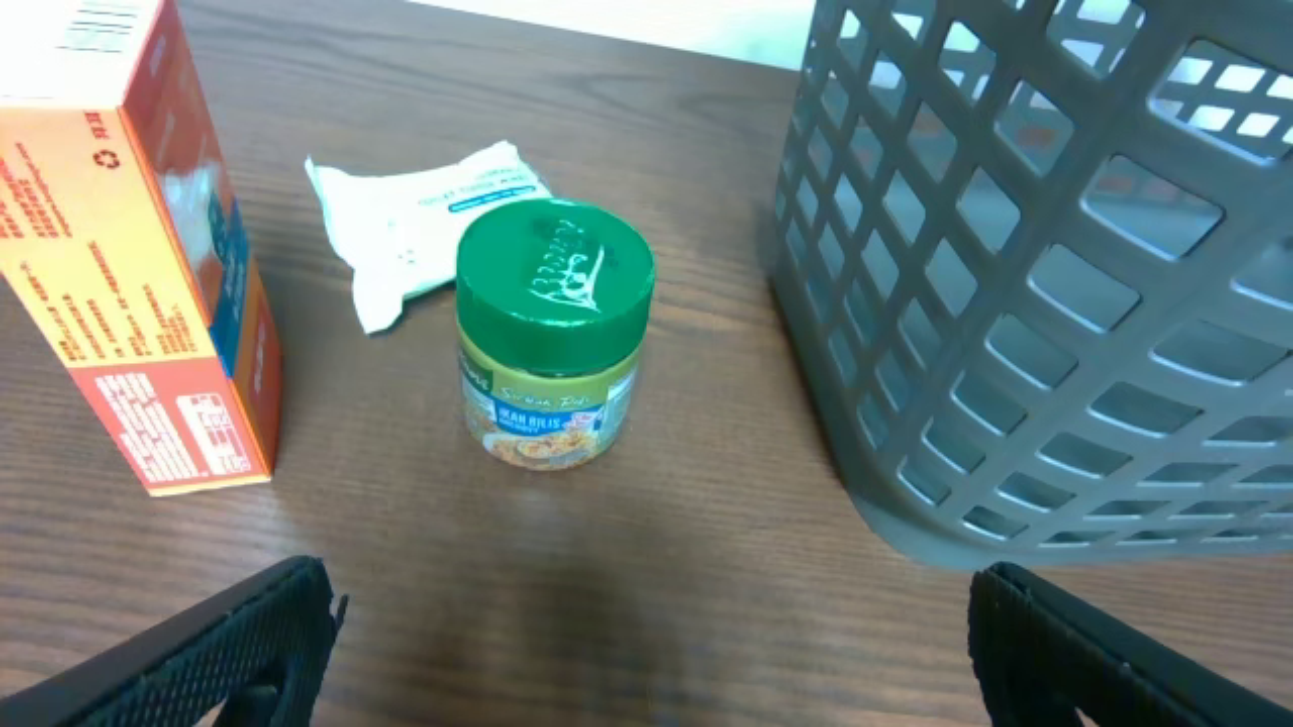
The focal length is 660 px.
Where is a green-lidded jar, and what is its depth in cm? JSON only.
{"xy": [554, 259], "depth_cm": 21.5}
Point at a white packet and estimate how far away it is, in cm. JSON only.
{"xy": [396, 219], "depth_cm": 28.8}
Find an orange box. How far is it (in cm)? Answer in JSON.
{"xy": [128, 265], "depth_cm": 16.0}
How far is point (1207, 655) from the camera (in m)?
0.249
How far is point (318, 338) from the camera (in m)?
0.282
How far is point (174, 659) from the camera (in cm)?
6.7
